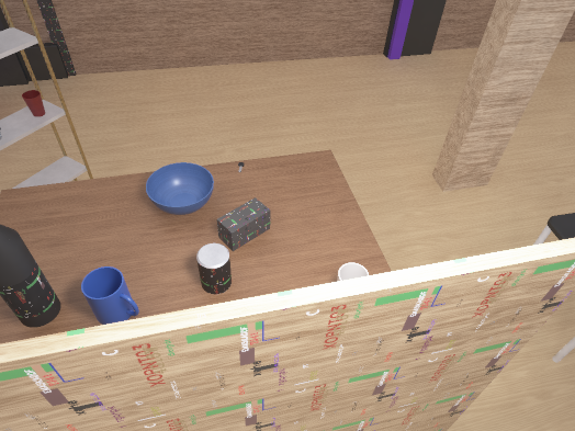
From the camera, how far is the box seen at (x=244, y=224)? Use centimeters.
112.5 cm from the camera.
Distance of the mug seen at (x=112, y=304) from the lens? Use centimeters.
Roughly 93.8 cm from the viewpoint.
What's the 3D distance the mug seen at (x=112, y=304) to the can seen at (x=214, y=268)? Use centimeters.
About 22.6 cm, straight-line.
Which one is closer to the lens, the bowl seen at (x=180, y=188) or the surface at (x=236, y=230), in this image?
The surface at (x=236, y=230) is nearer.
Now find how far the bowl seen at (x=180, y=188) is from the box seen at (x=244, y=224). Use centimeters.
It's about 28.6 cm.
Who is nearer to the camera, the surface at (x=214, y=235) or the can seen at (x=214, y=268)?
The can seen at (x=214, y=268) is closer to the camera.
dist the surface at (x=29, y=306) to the surface at (x=27, y=293)? Use centimeters.
About 4.1 cm, straight-line.
